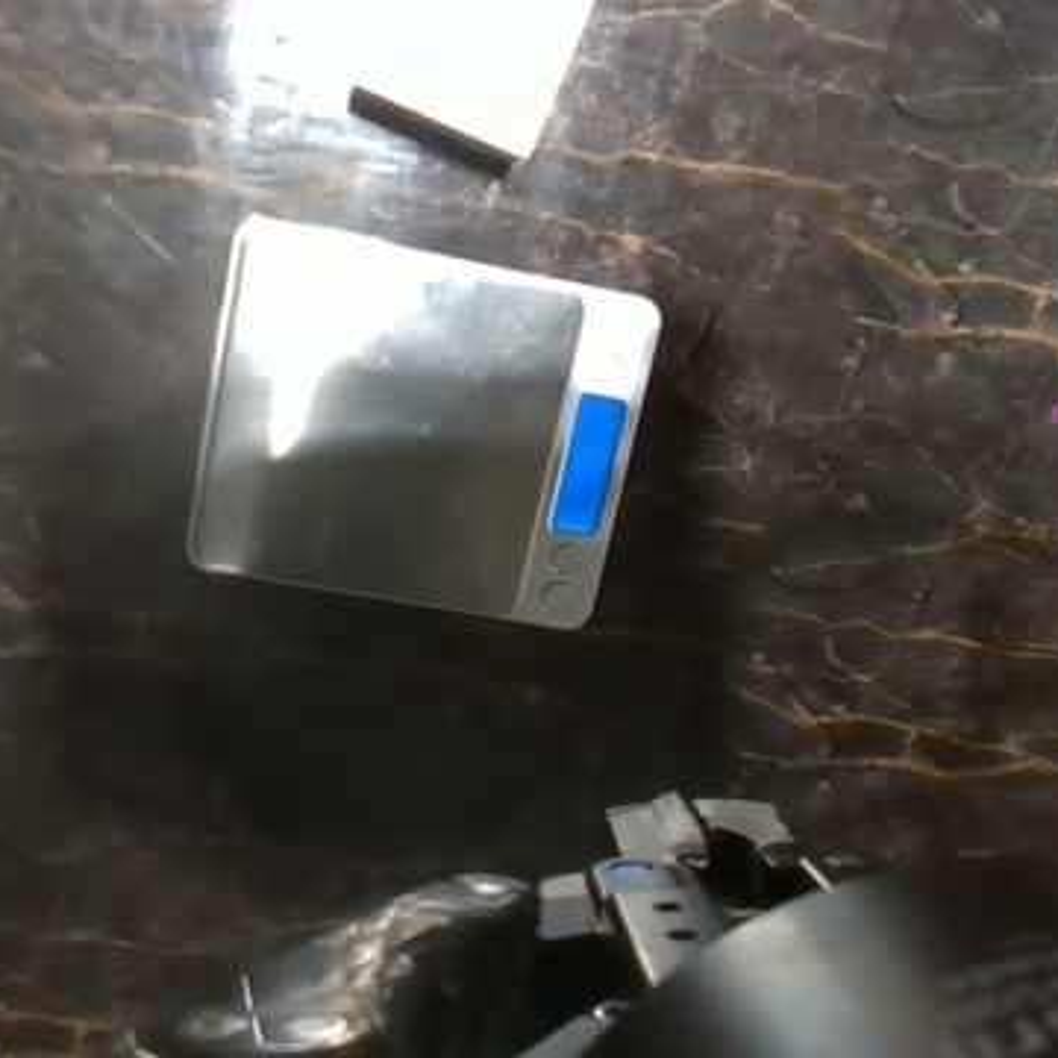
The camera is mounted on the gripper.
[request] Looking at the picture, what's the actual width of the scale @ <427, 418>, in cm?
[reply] 12.8 cm
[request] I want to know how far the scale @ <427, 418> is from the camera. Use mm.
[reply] 399 mm
